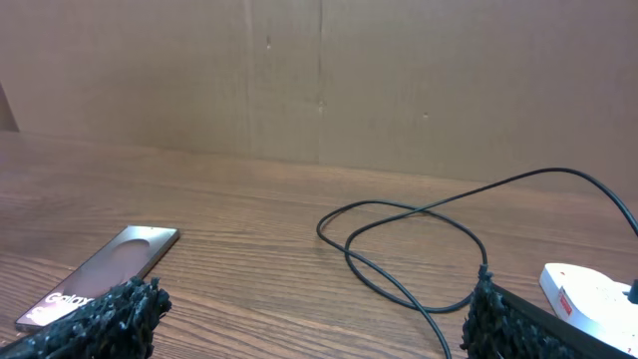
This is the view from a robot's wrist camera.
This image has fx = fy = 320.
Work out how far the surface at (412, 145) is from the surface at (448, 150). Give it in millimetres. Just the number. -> 63
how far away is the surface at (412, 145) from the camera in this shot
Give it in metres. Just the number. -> 0.597
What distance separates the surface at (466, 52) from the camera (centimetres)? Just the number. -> 51.7
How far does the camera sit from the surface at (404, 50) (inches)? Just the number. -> 21.2
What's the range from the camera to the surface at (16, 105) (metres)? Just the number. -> 0.812
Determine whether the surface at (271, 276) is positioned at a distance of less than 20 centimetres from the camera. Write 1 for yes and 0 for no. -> 0
